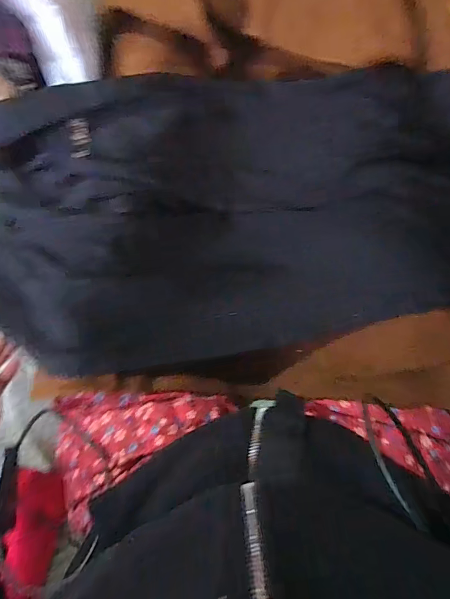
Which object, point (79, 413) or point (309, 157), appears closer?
point (79, 413)

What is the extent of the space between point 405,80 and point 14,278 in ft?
1.756

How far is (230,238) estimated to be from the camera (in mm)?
456

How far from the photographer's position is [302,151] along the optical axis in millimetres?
484

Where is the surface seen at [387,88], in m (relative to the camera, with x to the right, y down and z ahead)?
(0.218, -0.283, 0.456)

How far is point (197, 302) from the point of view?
1.477ft

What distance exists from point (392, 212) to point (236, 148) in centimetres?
21.5

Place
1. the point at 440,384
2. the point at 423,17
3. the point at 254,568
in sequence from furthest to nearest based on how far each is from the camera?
the point at 423,17 > the point at 440,384 > the point at 254,568

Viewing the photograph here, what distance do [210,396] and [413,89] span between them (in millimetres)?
466

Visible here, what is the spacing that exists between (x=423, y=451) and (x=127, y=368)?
32.2 centimetres

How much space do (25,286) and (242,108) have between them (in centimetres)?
33.8

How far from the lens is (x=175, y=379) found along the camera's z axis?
0.439 meters

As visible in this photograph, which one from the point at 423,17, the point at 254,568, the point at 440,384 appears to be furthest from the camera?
the point at 423,17

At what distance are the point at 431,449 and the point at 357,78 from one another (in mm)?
461

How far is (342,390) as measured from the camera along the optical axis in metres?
0.438

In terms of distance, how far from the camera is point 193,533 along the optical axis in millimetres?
244

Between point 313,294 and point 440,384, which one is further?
point 313,294

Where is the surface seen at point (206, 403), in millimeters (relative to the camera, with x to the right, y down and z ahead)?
(-18, 112, 446)

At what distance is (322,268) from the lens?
44.6cm

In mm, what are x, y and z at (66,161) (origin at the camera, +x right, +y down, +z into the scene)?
(-201, -182, 491)

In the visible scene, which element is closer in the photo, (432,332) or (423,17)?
(432,332)

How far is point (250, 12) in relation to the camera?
44.5 cm

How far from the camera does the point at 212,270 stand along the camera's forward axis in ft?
1.489
